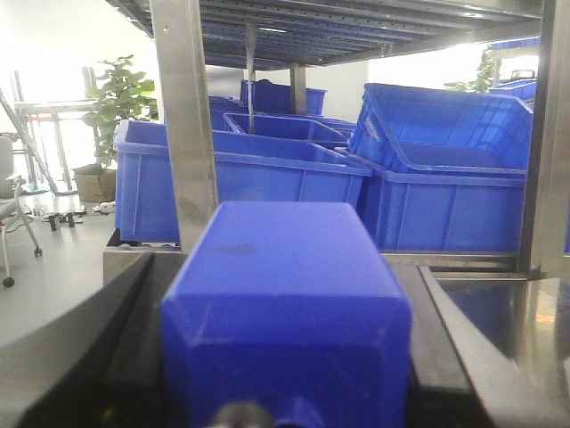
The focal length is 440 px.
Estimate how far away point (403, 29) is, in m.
1.079
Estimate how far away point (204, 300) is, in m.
0.071
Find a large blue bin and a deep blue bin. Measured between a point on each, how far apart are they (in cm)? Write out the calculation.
Large blue bin: at (258, 168), depth ≈ 79.3 cm
Deep blue bin: at (411, 211), depth ≈ 83.2 cm
Gap in the image plane ≈ 29.8 cm
Depth gap = 83.2 - 79.3 = 3.9 cm
Distance = sqrt(gap in the image plane^2 + depth gap^2) = sqrt(29.8^2 + 3.9^2) = 30.1 cm
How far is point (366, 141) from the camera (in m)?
0.990
